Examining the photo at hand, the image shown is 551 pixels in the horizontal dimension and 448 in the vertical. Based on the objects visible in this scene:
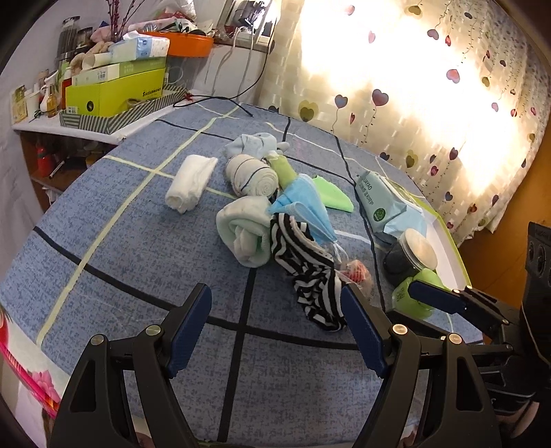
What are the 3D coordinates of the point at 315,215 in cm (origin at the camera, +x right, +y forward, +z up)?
(4.3, 21.6, 1.6)

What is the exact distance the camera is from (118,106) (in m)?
0.315

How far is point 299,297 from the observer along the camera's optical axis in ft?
0.622

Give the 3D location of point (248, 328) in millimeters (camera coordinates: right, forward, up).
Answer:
(-21, 162, -80)

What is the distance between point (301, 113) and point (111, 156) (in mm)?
572

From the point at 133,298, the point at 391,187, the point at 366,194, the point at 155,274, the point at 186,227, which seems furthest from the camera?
the point at 366,194

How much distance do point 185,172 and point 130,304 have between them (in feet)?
0.527

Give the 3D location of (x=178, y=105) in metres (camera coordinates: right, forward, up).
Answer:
(-0.240, 0.428, 0.317)

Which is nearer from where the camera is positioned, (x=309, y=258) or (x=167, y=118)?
(x=309, y=258)

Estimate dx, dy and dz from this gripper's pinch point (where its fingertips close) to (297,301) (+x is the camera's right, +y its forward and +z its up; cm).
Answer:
(2.2, 5.9, -3.0)

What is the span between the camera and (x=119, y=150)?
251 millimetres

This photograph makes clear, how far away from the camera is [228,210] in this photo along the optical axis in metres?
0.194

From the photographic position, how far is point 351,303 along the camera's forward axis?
0.322 feet

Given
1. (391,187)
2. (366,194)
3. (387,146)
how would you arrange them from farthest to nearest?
(387,146), (366,194), (391,187)

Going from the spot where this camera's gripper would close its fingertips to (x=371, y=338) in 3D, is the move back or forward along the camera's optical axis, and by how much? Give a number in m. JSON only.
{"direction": "back", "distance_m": 0.058}

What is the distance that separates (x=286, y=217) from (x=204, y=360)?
0.442ft

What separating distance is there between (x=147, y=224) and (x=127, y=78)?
0.397 m

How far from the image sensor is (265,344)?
0.514ft

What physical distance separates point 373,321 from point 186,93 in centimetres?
68.8

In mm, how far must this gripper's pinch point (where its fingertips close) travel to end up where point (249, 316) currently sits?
58

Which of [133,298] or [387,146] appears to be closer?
[133,298]

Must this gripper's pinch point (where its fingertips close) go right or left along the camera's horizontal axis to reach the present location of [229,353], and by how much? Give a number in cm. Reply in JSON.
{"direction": "left", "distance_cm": 3.4}

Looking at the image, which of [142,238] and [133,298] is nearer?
[133,298]

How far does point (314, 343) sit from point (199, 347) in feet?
0.324

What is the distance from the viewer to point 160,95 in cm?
47.1

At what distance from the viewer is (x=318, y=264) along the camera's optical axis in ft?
0.559

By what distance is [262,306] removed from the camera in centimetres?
17.9
